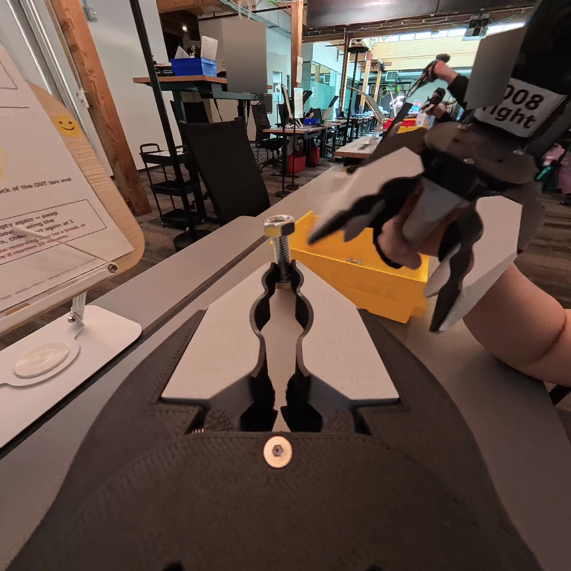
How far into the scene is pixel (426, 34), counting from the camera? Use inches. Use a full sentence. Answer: The range from the camera to pixel (426, 34) is 195 in.
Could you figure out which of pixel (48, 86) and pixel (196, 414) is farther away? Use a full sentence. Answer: For pixel (48, 86) versus pixel (196, 414), the deeper object is pixel (48, 86).
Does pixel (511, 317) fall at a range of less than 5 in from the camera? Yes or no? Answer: No.
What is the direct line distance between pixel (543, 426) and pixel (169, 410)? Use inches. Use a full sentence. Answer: The 3D distance between pixel (543, 426) and pixel (169, 410) comes to 17 in.
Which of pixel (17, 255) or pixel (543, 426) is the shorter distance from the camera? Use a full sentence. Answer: The nearer to the camera, of pixel (17, 255) and pixel (543, 426), is pixel (17, 255).
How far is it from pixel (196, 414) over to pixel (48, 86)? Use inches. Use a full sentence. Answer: The 3D distance between pixel (196, 414) and pixel (48, 86) comes to 198 in.
